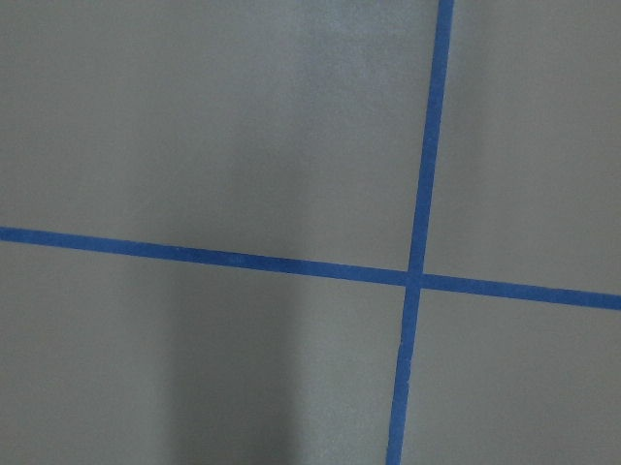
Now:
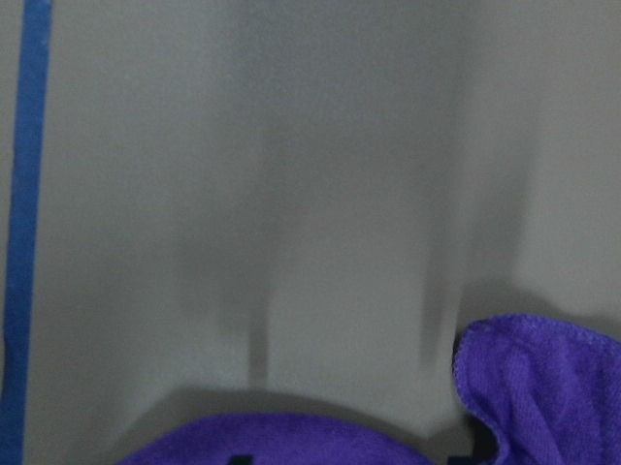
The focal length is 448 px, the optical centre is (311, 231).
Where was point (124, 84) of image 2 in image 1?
[445, 400]
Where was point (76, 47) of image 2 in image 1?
[420, 381]
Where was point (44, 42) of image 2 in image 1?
[404, 379]
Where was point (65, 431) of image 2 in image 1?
out of view
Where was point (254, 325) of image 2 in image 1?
out of view
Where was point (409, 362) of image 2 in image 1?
out of view
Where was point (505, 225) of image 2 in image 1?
out of view
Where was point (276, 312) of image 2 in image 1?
out of view
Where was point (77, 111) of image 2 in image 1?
[420, 415]
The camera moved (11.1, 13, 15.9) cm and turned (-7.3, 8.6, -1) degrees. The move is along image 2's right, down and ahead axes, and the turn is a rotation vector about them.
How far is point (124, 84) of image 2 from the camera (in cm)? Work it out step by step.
Same point in image 1: (445, 400)
Lens distortion: small
With the camera's turn undone = (445, 400) rotated by (7.3, -8.6, 1) degrees = (368, 335)
Parallax in y = 335 - 84 = 251 px
Pixels from centre = 335 - 231 = 104 px
Depth = (focal length × move down - pixels from centre × move ahead) / parallax = (448 × 13 - 104 × 15.9) / 251 = (5824 - 1653.6) / 251 = 4170.4 / 251 = 16.6 cm
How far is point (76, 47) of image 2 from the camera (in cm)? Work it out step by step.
Same point in image 1: (420, 381)
Lens distortion: small
With the camera's turn undone = (420, 381) rotated by (7.3, -8.6, 1) degrees = (346, 318)
Parallax in y = 318 - 47 = 271 px
Pixels from centre = 318 - 231 = 87 px
Depth = (focal length × move down - pixels from centre × move ahead) / parallax = (448 × 13 - 87 × 15.9) / 271 = (5824 - 1383.3) / 271 = 4440.7 / 271 = 16.4 cm
